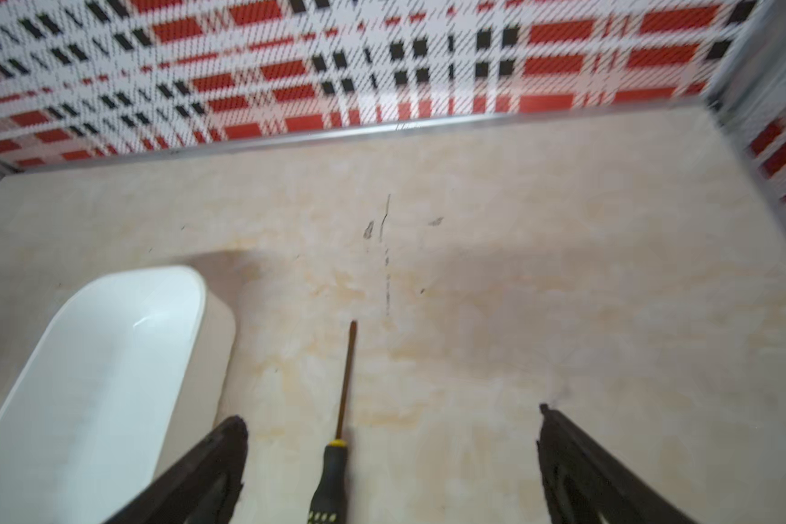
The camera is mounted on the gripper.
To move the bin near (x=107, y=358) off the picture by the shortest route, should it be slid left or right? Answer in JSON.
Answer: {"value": "left"}
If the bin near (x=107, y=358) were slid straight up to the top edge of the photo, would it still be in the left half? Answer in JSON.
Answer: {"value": "yes"}
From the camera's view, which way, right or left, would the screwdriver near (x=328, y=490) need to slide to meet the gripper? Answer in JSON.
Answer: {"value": "right"}
